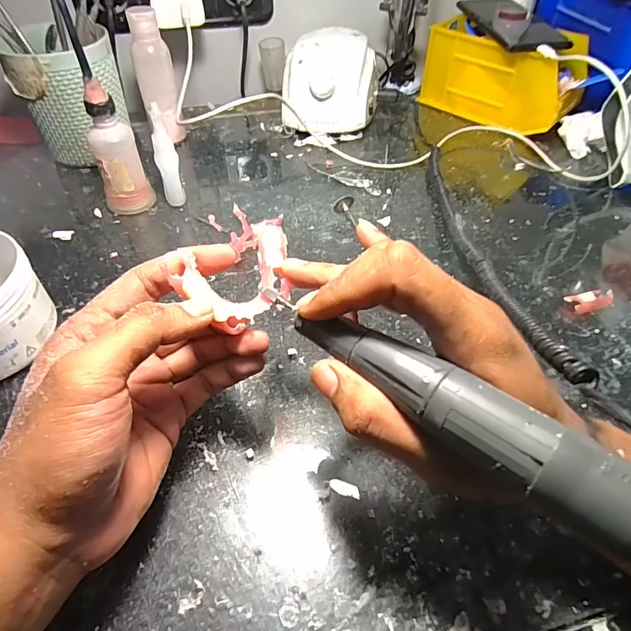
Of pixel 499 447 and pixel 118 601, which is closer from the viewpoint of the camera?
pixel 499 447

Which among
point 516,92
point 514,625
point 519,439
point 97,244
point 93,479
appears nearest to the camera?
point 519,439

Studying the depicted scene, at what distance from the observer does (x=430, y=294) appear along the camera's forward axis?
157mm

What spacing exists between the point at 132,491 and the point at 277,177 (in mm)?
345

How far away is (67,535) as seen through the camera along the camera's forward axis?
16.4cm

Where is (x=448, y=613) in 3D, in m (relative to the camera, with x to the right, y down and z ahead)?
(0.063, 0.140, 0.206)

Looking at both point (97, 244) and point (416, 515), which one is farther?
point (97, 244)

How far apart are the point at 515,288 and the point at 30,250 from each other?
15.76 inches

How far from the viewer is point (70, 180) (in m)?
0.442

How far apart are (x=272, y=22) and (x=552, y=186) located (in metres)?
0.388

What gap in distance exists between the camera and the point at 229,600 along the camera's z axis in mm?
208

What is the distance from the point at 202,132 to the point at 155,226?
0.582 ft

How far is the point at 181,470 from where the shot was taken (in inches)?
9.79

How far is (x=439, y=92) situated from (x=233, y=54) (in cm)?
26.7

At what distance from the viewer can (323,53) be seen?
486 millimetres

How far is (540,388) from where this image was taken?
0.173 metres

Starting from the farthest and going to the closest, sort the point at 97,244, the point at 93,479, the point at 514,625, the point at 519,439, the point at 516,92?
the point at 516,92 → the point at 97,244 → the point at 514,625 → the point at 93,479 → the point at 519,439

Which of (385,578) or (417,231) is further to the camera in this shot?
(417,231)

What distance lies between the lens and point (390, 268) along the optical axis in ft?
0.517

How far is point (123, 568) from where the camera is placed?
0.218 metres

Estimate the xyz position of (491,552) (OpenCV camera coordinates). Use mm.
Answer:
(90, 121, 223)

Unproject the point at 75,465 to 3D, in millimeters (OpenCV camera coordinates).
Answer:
(-86, 54, 156)

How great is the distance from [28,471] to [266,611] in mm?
126
